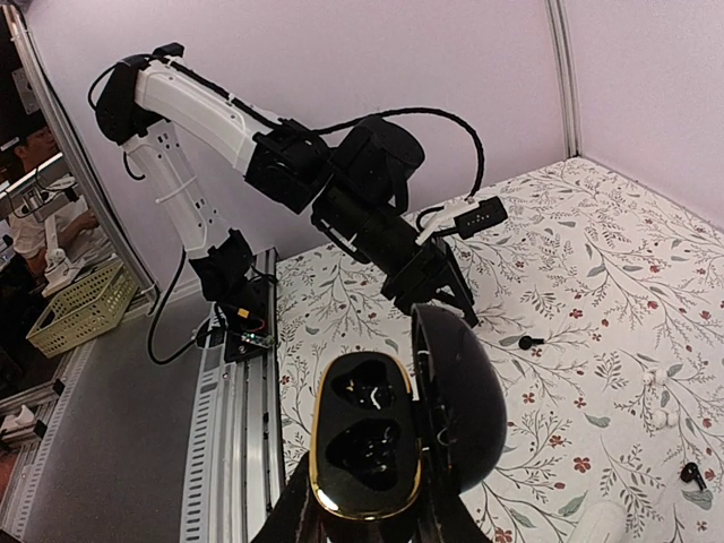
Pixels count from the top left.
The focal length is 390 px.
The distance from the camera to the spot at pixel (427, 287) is 0.37 meters.
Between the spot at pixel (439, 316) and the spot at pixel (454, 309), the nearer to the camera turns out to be the spot at pixel (439, 316).
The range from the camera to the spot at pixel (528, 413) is 0.34 meters.
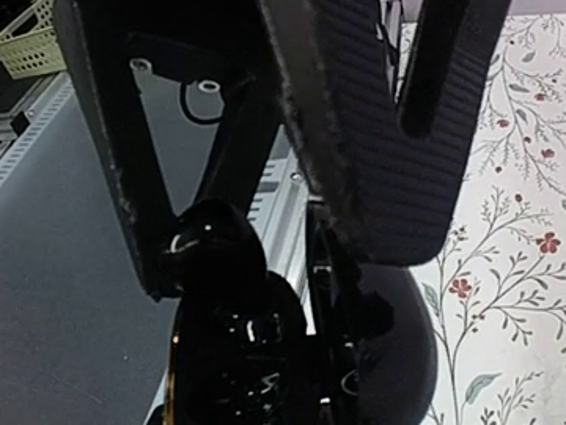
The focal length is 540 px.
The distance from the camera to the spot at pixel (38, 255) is 0.50 meters.
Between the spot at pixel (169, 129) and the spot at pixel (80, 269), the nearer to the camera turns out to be the spot at pixel (80, 269).
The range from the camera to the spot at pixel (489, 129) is 0.47 meters.
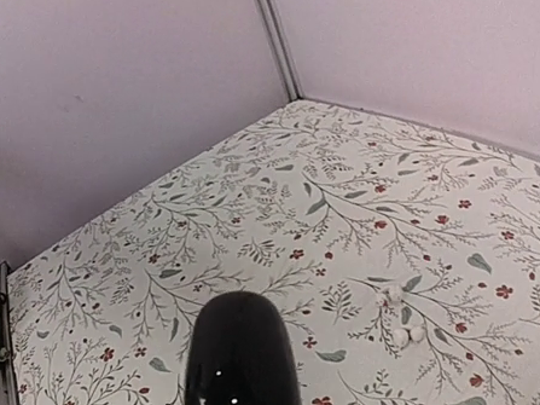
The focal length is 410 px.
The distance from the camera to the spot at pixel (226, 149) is 0.79 meters.
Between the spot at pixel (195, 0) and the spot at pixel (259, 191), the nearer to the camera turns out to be the spot at pixel (259, 191).
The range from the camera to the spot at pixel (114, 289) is 0.52 meters.
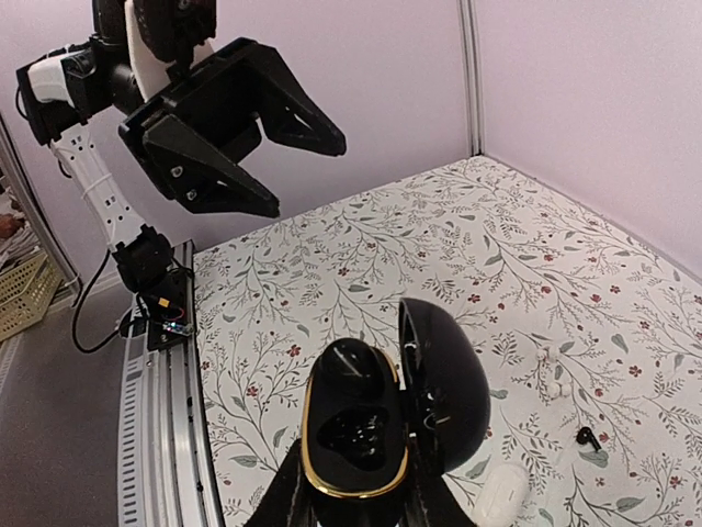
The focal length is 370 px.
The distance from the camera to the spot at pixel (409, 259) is 0.58 meters.
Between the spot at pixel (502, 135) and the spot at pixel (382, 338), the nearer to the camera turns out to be the spot at pixel (382, 338).
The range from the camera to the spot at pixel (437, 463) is 0.07 meters.
